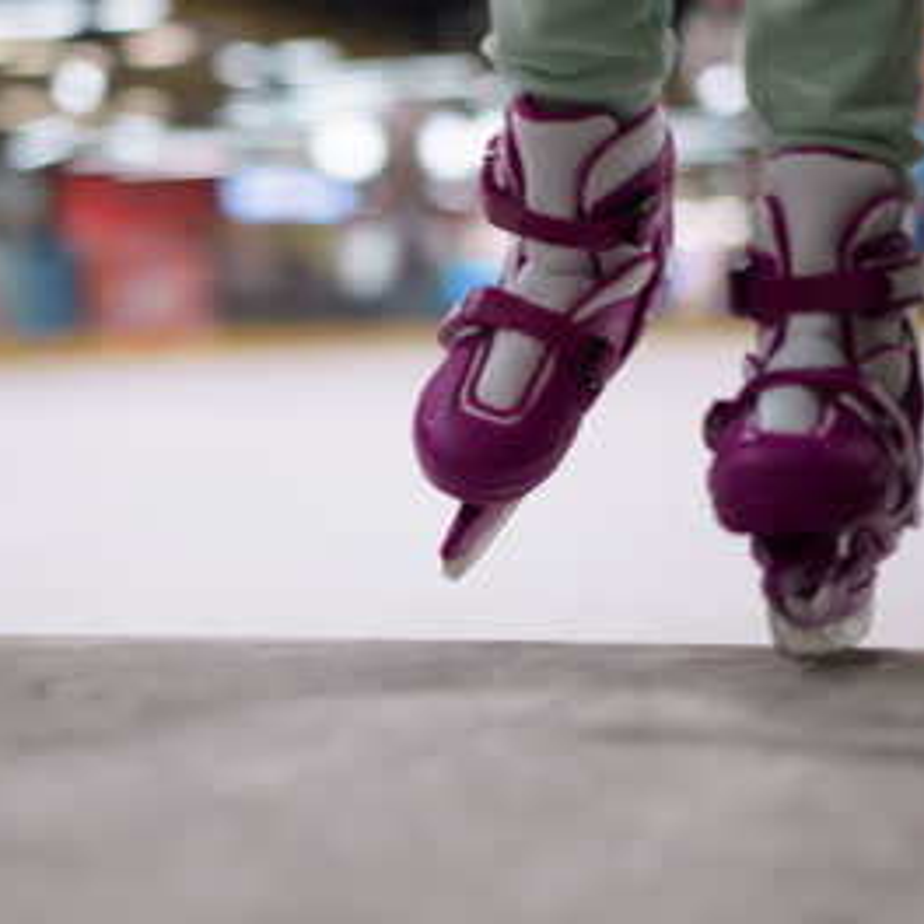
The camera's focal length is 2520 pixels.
What's the camera's distance to the purple buckle strap at column 820, row 386? Reply in plain English.
=> Its depth is about 4.4ft.
Distance of the purple ice skate at column 824, row 393 from the lens? Reply in plain English.
=> It's roughly 4.4ft from the lens.
What's the distance between the purple ice skate at column 824, row 393 and the skate velcro strap at column 586, row 229? Reply in plain English.
=> Straight line: 0.6ft.
